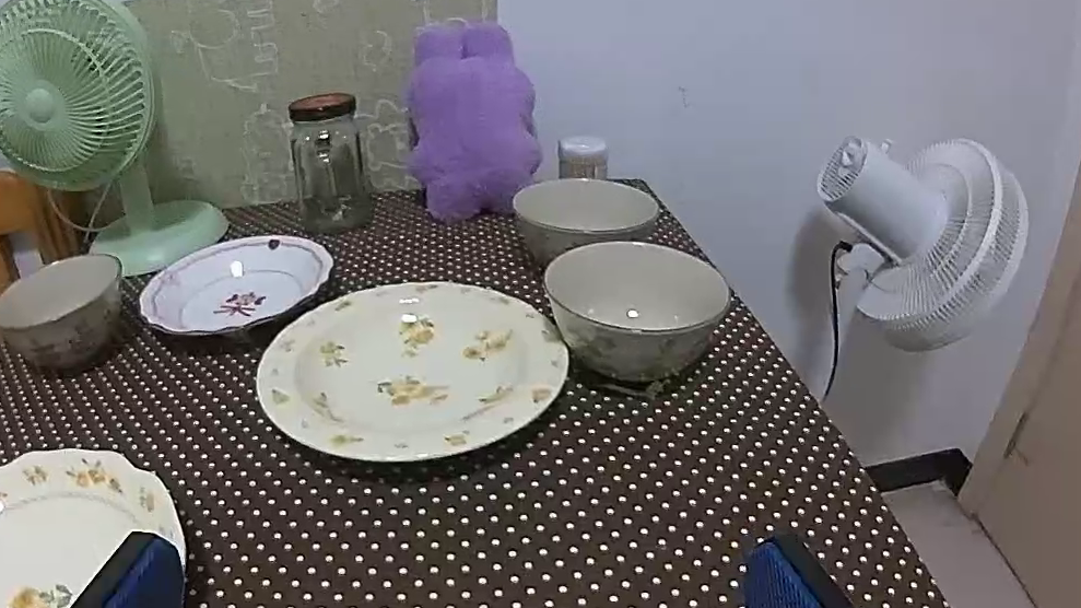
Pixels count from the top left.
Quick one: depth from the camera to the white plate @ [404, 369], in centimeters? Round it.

48 cm

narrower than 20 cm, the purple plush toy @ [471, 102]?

Yes

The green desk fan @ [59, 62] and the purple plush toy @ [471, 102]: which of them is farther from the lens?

The purple plush toy

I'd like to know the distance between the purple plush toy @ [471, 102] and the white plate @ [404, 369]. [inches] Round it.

13 in

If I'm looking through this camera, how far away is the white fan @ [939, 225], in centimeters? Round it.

65 cm

